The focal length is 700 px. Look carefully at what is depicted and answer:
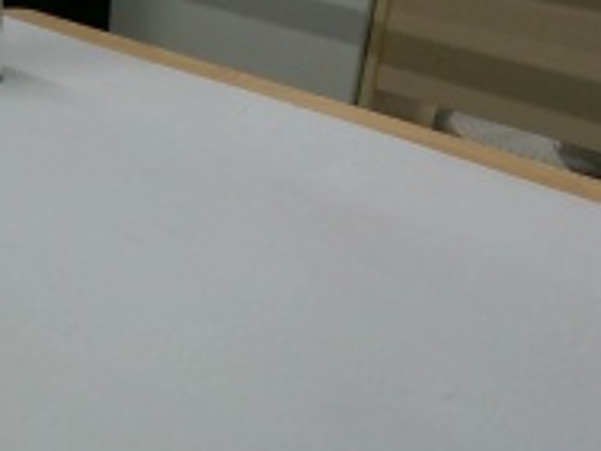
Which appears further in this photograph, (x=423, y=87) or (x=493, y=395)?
(x=423, y=87)

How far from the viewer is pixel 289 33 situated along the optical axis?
63.29 inches

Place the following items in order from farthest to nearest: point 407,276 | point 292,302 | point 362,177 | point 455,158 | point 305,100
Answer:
point 305,100, point 455,158, point 362,177, point 407,276, point 292,302

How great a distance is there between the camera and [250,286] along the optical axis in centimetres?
28.9

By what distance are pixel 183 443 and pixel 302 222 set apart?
6.16 inches

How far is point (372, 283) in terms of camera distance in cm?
30.4

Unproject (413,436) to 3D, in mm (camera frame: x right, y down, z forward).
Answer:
(36, 67, 227)

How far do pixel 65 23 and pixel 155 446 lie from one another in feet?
1.821

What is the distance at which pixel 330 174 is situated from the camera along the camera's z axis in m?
0.402

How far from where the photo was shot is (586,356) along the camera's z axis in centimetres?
28.1

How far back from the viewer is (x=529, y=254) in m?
0.349

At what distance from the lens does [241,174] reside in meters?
0.385

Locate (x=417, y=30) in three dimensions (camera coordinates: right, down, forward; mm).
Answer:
(245, -417, 1505)

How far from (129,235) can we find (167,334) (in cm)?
7.4

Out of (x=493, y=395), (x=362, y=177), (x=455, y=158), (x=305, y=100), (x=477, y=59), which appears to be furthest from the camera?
(x=477, y=59)

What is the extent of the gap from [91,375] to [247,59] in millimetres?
1528

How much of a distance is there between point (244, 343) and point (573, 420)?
0.380ft

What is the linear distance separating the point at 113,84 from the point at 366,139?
0.188m

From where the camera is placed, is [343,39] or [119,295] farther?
[343,39]

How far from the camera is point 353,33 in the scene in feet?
5.043

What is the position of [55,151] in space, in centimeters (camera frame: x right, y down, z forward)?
(-13.7, -4.1, 37.8)

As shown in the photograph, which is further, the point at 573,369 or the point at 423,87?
the point at 423,87

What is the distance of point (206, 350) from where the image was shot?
9.77 inches
